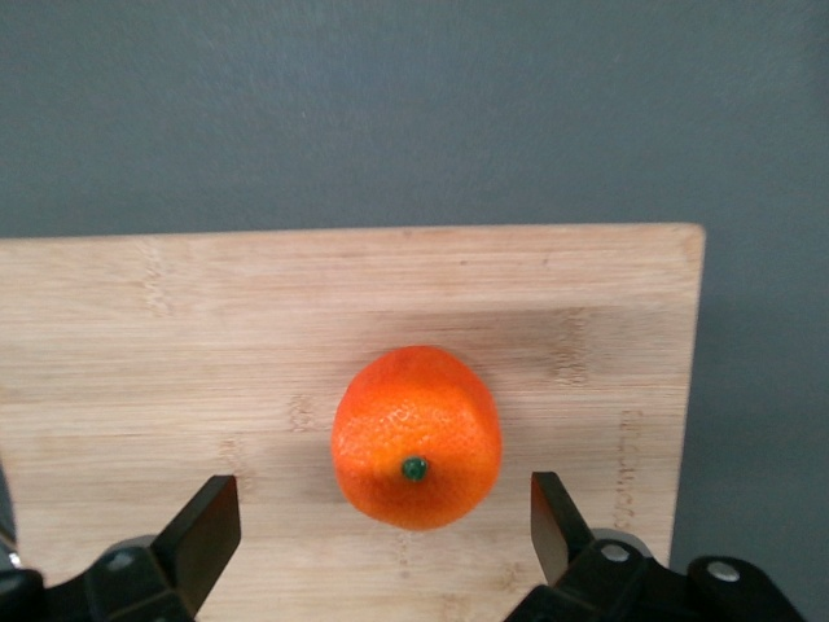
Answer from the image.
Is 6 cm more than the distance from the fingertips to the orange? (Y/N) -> Y.
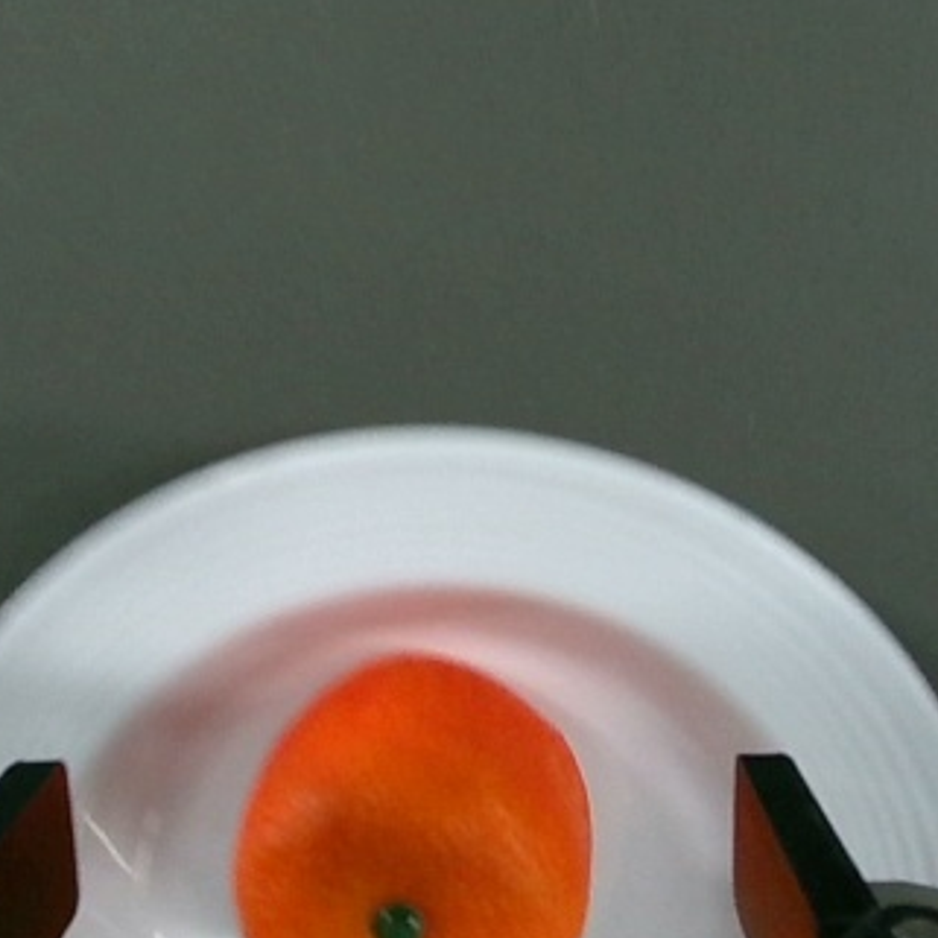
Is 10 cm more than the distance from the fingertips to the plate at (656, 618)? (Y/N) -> Y.
